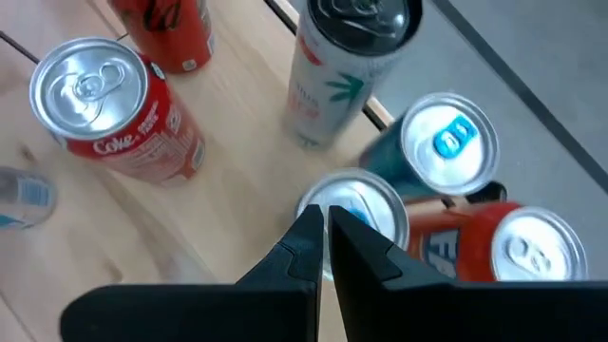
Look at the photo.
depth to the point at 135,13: 20.3 centimeters
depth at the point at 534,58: 141.7 centimeters
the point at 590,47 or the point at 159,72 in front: the point at 159,72
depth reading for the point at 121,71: 15.3 centimeters
